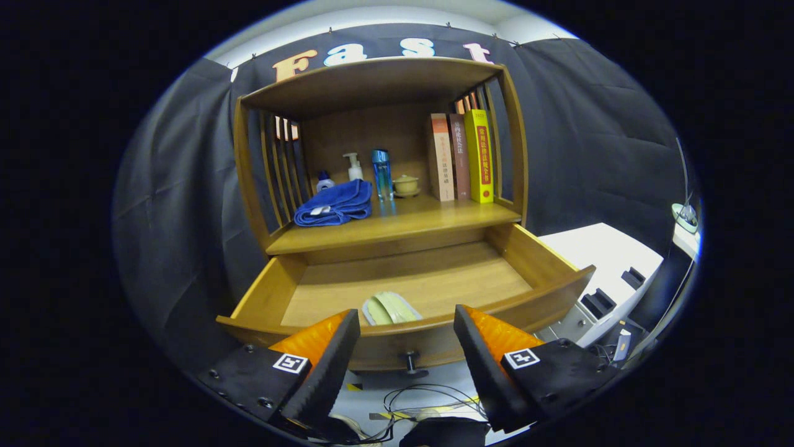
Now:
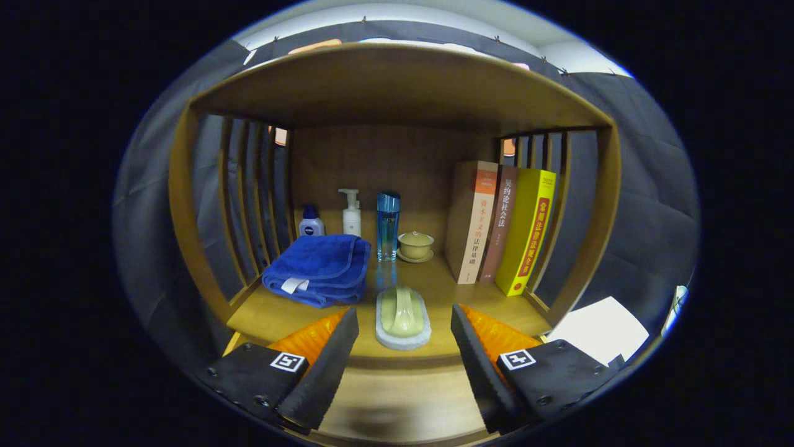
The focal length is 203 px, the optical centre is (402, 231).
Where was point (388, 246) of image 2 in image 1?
[385, 187]
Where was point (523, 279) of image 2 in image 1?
[489, 187]
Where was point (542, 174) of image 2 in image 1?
[473, 111]
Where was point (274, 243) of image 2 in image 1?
[299, 200]
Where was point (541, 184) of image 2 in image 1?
[475, 117]
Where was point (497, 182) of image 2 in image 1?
[447, 124]
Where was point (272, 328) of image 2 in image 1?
[302, 243]
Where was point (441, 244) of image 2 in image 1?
[427, 184]
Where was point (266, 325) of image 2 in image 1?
[298, 243]
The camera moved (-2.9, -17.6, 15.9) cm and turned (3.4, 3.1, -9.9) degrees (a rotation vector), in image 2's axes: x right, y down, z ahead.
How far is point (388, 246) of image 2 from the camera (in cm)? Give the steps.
Same point in image 1: (385, 187)
Lens distortion: too large to triangulate
Depth ≈ 51.1 cm
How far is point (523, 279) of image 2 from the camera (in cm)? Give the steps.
Same point in image 1: (489, 187)
Lens distortion: too large to triangulate
Depth ≈ 35.2 cm
